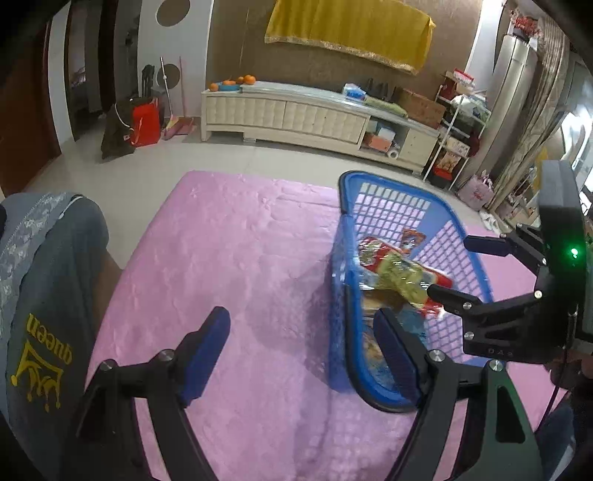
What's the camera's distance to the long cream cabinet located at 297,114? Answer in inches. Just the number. 49.4
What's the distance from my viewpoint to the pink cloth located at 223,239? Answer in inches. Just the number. 12.4
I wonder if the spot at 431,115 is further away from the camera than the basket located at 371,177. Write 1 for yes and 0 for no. 1
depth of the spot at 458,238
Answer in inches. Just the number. 9.3
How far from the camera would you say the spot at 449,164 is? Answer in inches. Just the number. 54.8
